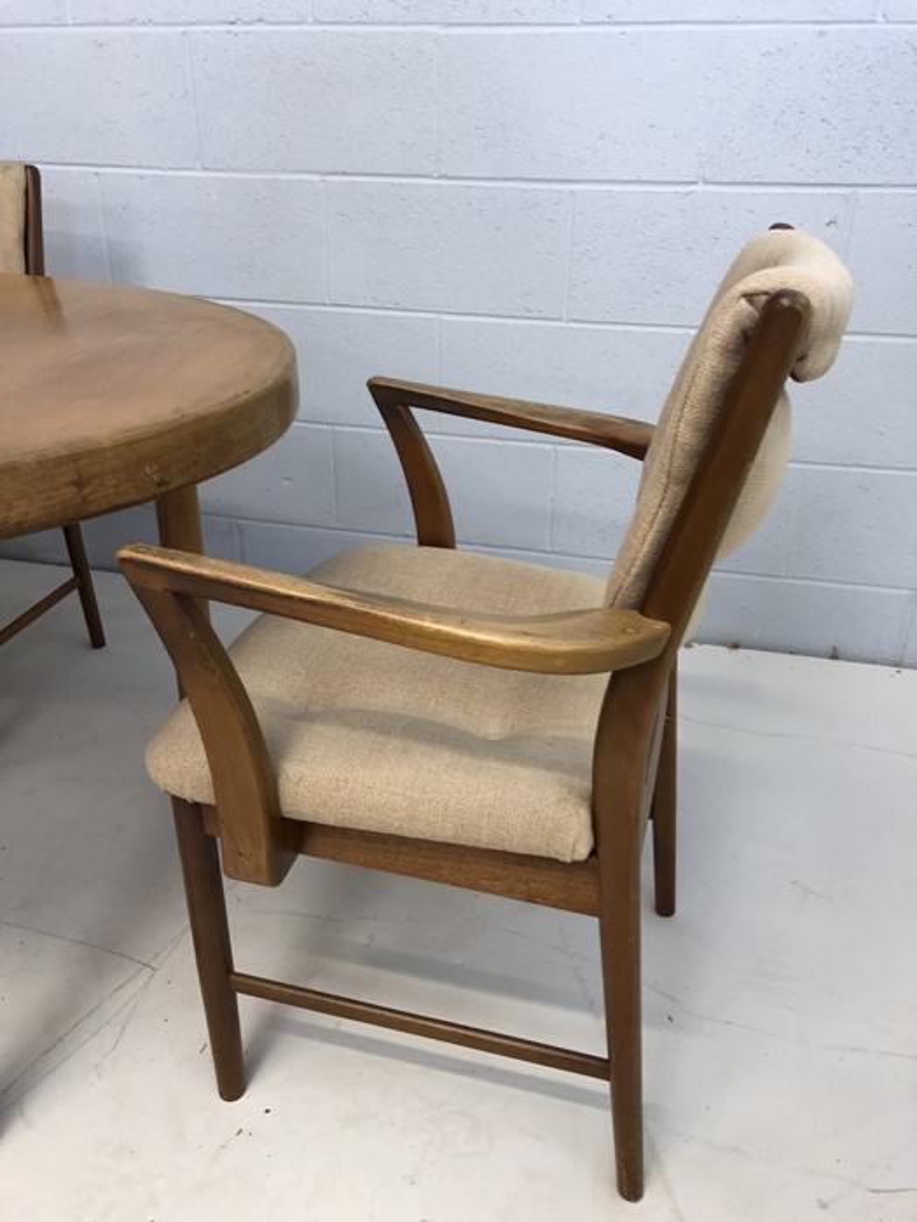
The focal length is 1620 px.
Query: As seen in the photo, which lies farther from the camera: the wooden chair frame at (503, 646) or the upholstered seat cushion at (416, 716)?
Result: upholstered seat cushion
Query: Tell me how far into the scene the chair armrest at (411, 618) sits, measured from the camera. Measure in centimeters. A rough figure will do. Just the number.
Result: 136
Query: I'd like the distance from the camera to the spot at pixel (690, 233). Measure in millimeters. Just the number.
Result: 2349
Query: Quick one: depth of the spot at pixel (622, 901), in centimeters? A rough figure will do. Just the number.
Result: 146
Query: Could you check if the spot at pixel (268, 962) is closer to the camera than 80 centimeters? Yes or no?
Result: no
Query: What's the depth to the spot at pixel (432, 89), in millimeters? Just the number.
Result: 2347
